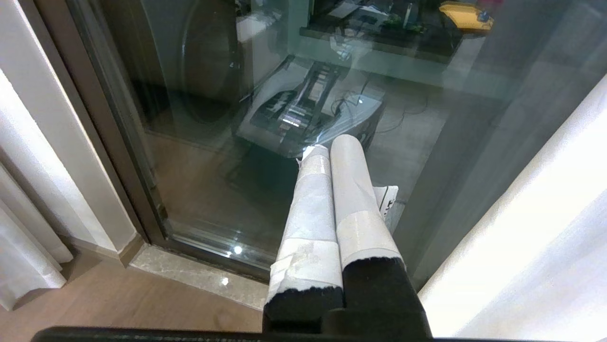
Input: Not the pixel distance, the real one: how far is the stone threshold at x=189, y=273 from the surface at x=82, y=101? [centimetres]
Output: They're about 59 cm apart.
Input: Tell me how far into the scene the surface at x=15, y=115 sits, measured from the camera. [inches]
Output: Maybe 25 in.
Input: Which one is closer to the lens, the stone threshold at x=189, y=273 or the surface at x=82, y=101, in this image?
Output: Pretty sure it's the surface at x=82, y=101.
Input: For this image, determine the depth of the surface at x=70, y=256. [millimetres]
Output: Depth: 997 mm.
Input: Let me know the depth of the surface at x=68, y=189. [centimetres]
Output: It's 79 cm away.
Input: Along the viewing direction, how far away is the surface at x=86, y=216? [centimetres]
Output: The camera is 87 cm from the surface at x=86, y=216.
